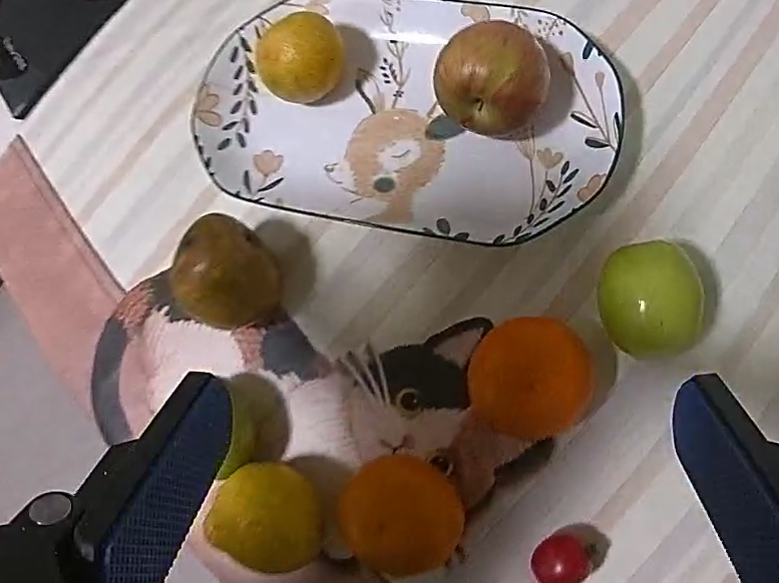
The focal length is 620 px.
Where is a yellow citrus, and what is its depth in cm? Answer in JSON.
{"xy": [300, 56], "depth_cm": 36.2}
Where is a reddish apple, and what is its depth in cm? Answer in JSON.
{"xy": [490, 78], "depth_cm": 32.5}
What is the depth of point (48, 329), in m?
0.392
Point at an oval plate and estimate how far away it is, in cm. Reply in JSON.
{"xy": [295, 193], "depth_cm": 37.3}
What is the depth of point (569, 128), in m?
0.367
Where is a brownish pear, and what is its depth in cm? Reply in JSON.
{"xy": [227, 273], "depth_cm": 32.0}
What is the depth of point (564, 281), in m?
0.347
